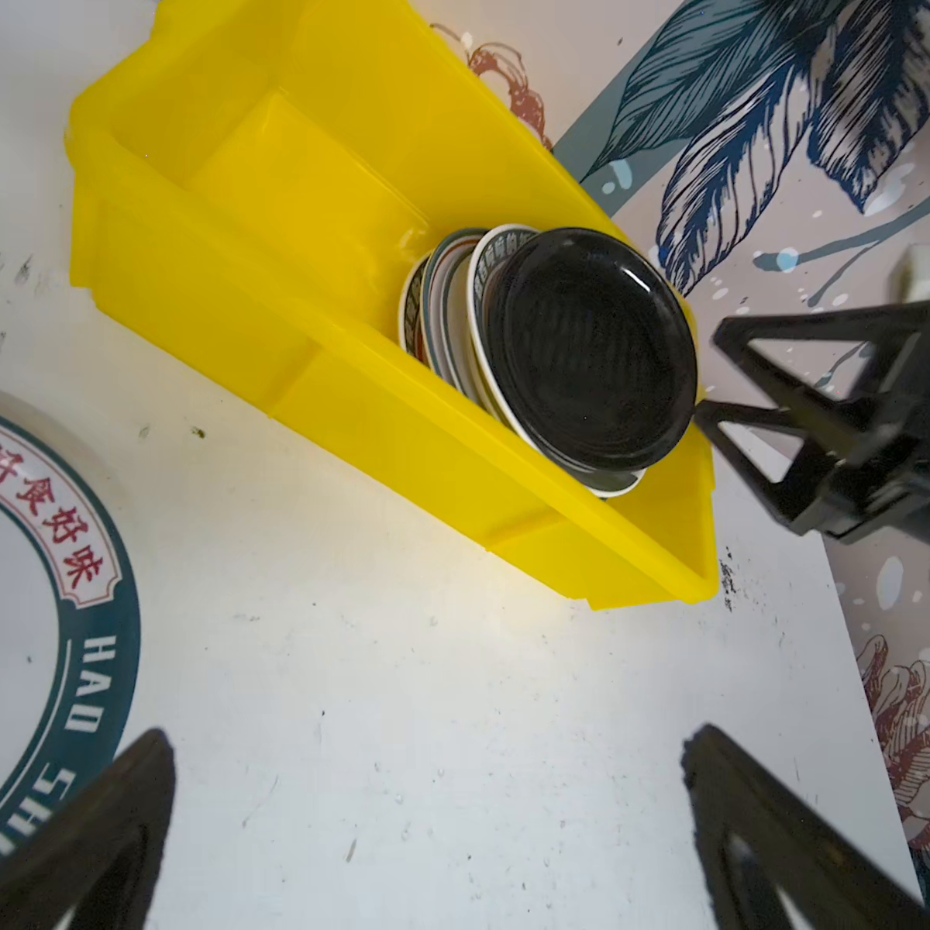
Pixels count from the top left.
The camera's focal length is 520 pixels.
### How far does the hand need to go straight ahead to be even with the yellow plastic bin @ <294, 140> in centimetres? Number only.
34.5

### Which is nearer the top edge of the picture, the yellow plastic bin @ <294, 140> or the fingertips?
the yellow plastic bin @ <294, 140>

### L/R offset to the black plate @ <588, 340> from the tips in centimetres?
right 11.6

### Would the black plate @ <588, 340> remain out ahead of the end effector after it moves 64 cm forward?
no

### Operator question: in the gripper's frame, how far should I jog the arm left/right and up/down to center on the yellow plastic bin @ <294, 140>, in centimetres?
left 8.6 / up 10.6

